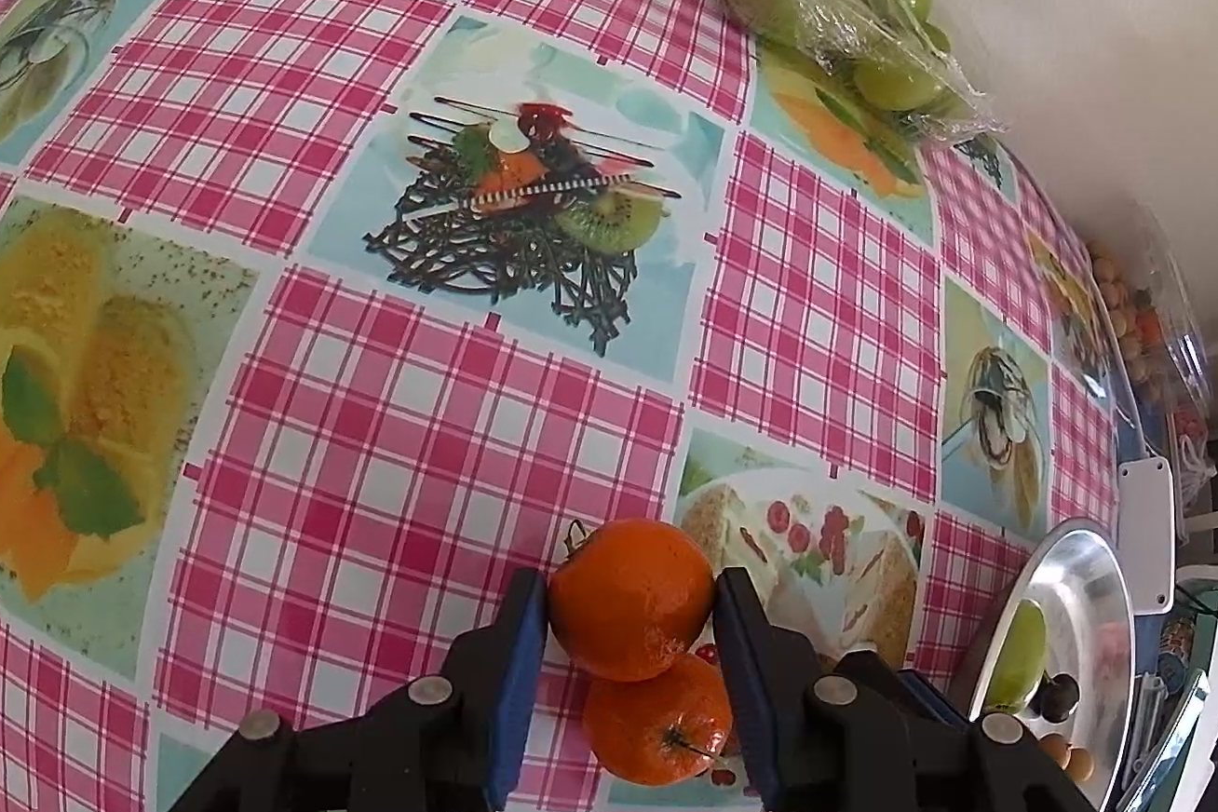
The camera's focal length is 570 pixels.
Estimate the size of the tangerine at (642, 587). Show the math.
Real size ≈ 3.6 cm
Opposite edges: (572, 658), (690, 540)
Apparent size = √((690 - 572)² + (658 - 540)²) = 167 px
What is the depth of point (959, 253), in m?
0.260
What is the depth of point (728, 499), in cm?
17.4
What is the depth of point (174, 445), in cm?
11.3
